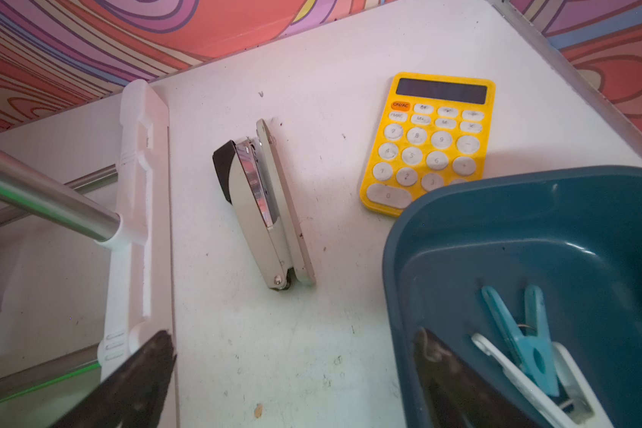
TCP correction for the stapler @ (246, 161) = 0.044 m left, 0.011 m up
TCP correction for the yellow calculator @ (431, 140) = 0.119 m right, 0.032 m up
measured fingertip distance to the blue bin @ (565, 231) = 0.201 m
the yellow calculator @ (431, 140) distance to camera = 0.220 m
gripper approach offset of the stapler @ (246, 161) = 0.167 m
